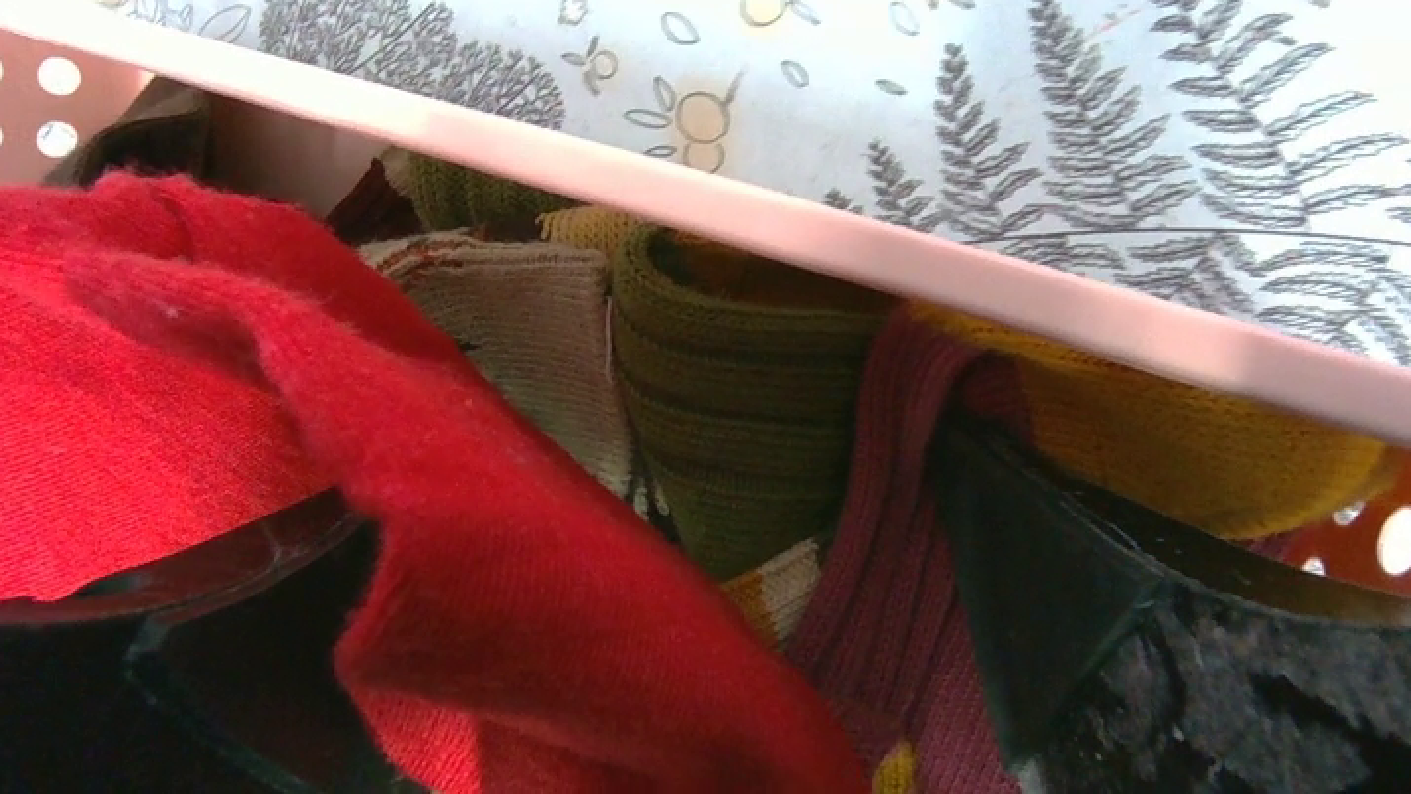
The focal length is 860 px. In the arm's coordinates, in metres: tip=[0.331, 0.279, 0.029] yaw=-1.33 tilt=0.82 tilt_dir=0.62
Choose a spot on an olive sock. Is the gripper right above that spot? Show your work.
Olive sock: pixel (746, 399)
Spot straight below the gripper: (717, 434)
Gap right in the image: about 0.008 m
Gap up in the image: about 0.008 m
Image right, in the arm's axes = (cos(yaw), sin(yaw)) = (cos(-1.33), sin(-1.33)) = (0.238, -0.971)
Image up, in the arm's axes = (-sin(yaw), cos(yaw)) = (0.971, 0.238)
Move = gap right * image right + gap up * image up = 0.008 * (0.238, -0.971) + 0.008 * (0.971, 0.238) = (0.010, -0.006) m
Target = tip + move = (0.331, 0.279) + (0.010, -0.006) = (0.341, 0.273) m
Length of the move = sqrt(0.010^2 + (-0.006)^2) = 0.012 m
Lined up (within 0.02 m)? 0.012 < 0.02, so yes
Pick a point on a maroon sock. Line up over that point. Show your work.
Maroon sock: pixel (906, 577)
Spot straight below the gripper: (717, 434)
Gap right in the image: about 0.034 m
Gap up in the image: about -0.021 m
Image right, in the arm's axes = (cos(yaw), sin(yaw)) = (cos(-1.33), sin(-1.33)) = (0.238, -0.971)
Image up, in the arm's axes = (-sin(yaw), cos(yaw)) = (0.971, 0.238)
Move = gap right * image right + gap up * image up = 0.034 * (0.238, -0.971) + (-0.021) * (0.971, 0.238) = (-0.012, -0.038) m
Target = tip + move = (0.331, 0.279) + (-0.012, -0.038) = (0.319, 0.241) m
Length of the move = sqrt((-0.012)^2 + (-0.038)^2) = 0.040 m
Lined up to begin with (within 0.02 m)? 0.040 >= 0.02, so no
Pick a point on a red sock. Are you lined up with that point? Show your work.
Red sock: pixel (115, 360)
Spot straight below the gripper: (717, 434)
Gap right in the image: about -0.073 m
Gap up in the image: about 0.018 m
Image right, in the arm's axes = (cos(yaw), sin(yaw)) = (cos(-1.33), sin(-1.33)) = (0.238, -0.971)
Image up, in the arm's axes = (-sin(yaw), cos(yaw)) = (0.971, 0.238)
Move = gap right * image right + gap up * image up = -0.073 * (0.238, -0.971) + 0.018 * (0.971, 0.238) = (0.000, 0.075) m
Target = tip + move = (0.331, 0.279) + (0.000, 0.075) = (0.331, 0.354) m
Length of the move = sqrt(0.000^2 + 0.075^2) = 0.075 m
Lined up (within 0.02 m)? 0.075 >= 0.02, so no
